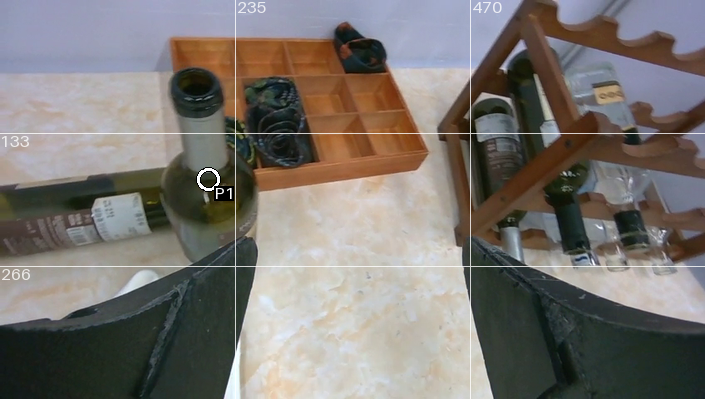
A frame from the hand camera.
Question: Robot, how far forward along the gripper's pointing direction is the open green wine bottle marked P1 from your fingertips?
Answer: 9.4 centimetres

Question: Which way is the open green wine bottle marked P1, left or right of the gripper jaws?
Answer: left

